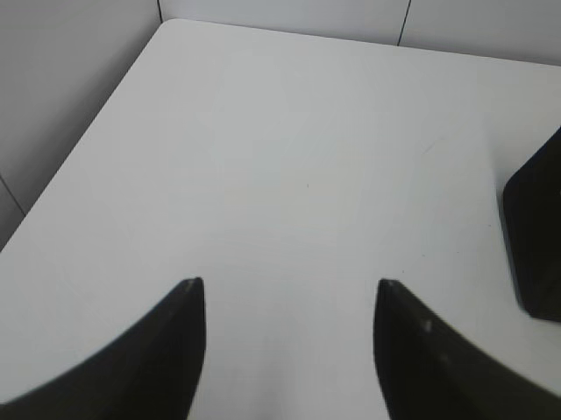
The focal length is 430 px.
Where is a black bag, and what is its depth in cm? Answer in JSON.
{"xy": [535, 237], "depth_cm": 34.1}
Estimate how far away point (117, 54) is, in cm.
52.7
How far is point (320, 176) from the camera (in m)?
0.422
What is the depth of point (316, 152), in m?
0.444
